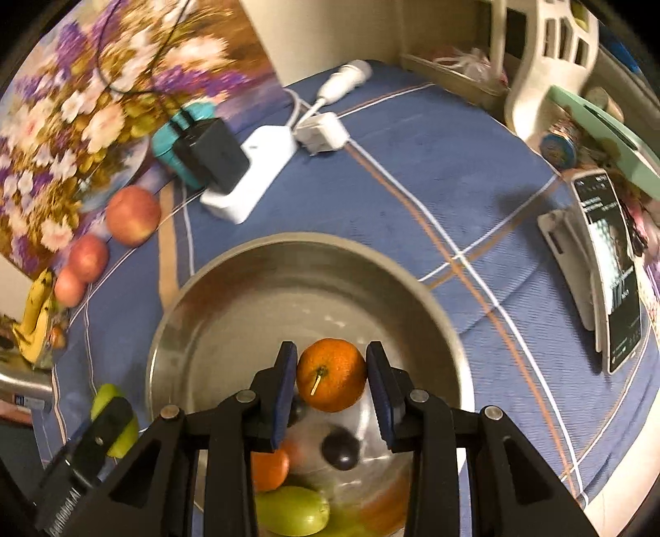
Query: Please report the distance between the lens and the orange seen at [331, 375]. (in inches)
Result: 4 inches
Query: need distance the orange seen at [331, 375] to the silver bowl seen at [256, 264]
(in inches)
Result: 4 inches
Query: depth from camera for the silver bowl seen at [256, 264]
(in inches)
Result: 7 inches
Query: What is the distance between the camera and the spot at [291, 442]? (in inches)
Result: 6 inches
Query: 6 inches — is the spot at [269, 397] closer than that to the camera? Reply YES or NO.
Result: YES
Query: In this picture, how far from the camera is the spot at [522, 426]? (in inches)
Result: 5 inches
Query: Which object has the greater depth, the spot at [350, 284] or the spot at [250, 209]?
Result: the spot at [250, 209]
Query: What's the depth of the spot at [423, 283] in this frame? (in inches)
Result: 7 inches
